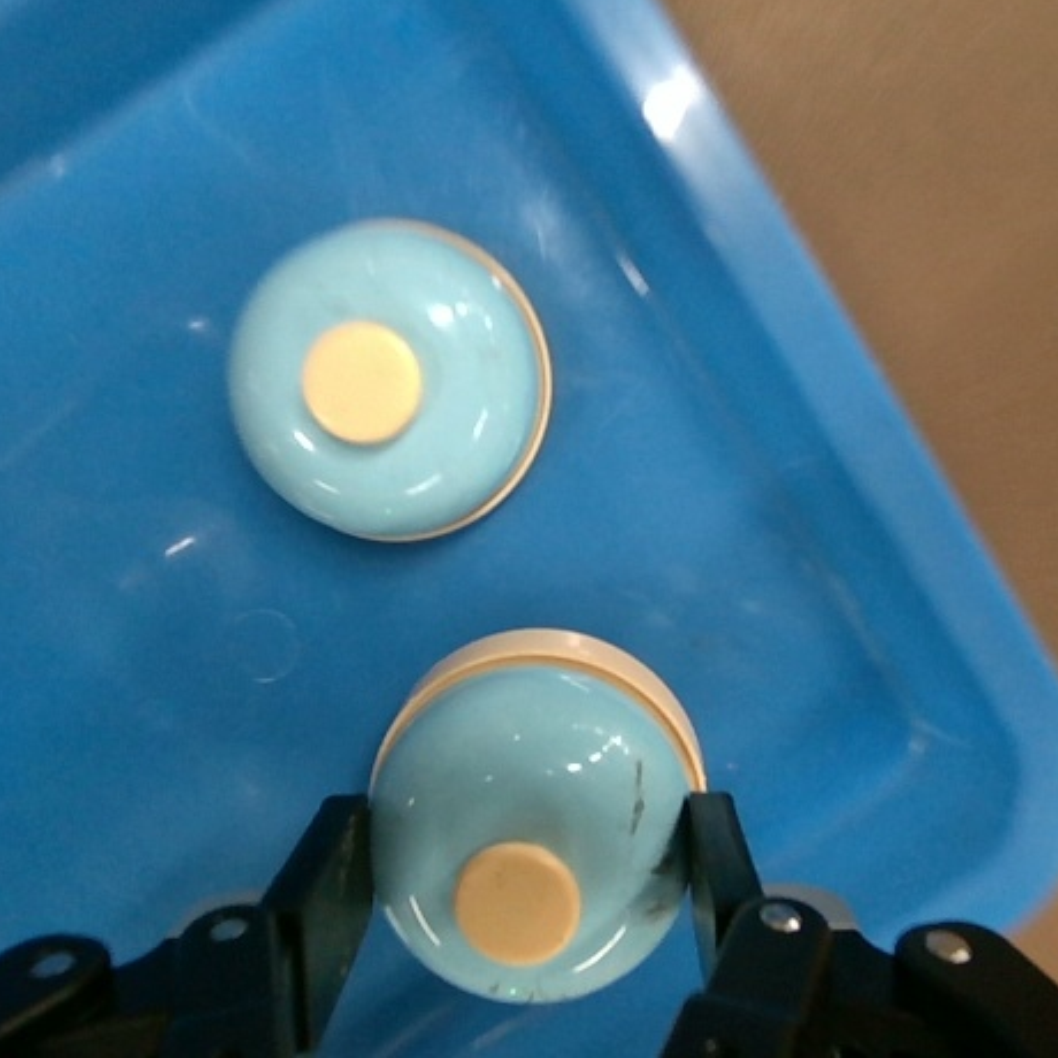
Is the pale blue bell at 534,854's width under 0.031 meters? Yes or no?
no

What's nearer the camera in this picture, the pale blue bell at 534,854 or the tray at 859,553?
the pale blue bell

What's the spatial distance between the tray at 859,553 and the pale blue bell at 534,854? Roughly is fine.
9 centimeters

